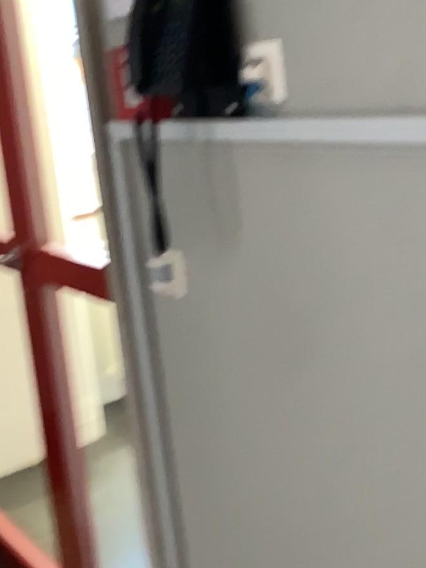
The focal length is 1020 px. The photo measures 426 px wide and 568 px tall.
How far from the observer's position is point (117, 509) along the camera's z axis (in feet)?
11.8

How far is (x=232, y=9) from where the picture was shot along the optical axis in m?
1.51

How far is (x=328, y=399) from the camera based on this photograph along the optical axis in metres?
1.53

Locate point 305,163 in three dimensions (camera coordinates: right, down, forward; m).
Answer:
(0.13, -0.17, 1.45)

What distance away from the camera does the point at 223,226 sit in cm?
167

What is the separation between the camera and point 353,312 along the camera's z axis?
1.43 m

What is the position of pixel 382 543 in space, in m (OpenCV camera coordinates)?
(0.24, 0.37, 1.50)

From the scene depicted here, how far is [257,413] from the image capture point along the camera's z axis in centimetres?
171

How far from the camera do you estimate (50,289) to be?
256 centimetres

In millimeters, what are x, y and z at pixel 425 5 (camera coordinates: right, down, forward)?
(248, -325, 1175)

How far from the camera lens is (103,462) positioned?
4.04 m

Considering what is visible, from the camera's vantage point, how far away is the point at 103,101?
1856mm
